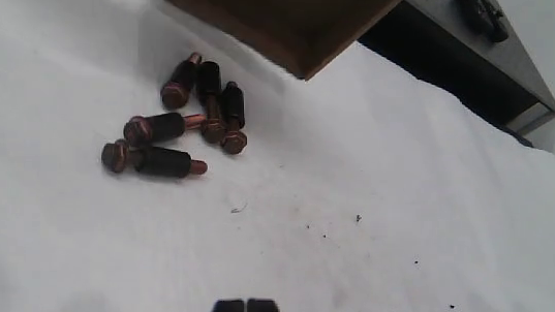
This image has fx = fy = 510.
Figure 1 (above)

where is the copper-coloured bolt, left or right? left
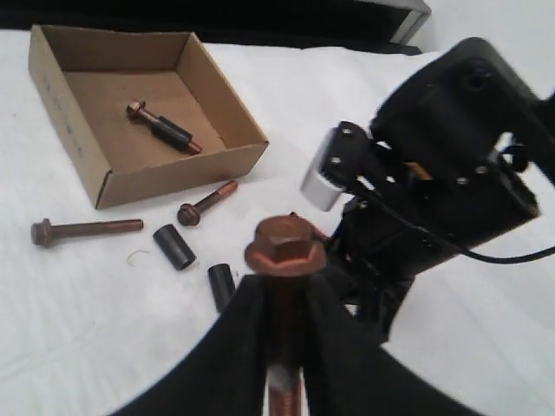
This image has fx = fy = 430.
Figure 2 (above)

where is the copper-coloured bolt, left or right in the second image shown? left
